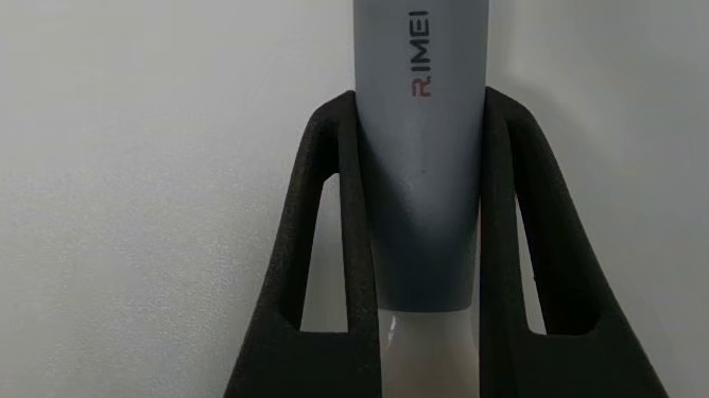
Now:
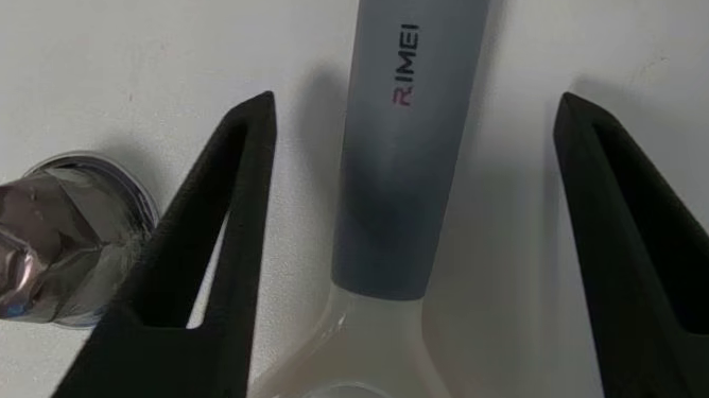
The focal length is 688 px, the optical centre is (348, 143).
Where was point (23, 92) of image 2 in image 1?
out of view
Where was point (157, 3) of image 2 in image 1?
out of view
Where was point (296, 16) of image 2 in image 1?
out of view
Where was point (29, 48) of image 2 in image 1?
out of view
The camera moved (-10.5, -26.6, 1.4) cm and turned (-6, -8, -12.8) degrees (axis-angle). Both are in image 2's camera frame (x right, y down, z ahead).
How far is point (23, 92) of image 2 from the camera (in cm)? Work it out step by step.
Match in image 1: out of view, so can't triangulate
Depth ~ 19.3 cm
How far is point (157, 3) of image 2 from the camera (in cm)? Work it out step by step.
Match in image 1: out of view, so can't triangulate
Depth ~ 18.8 cm
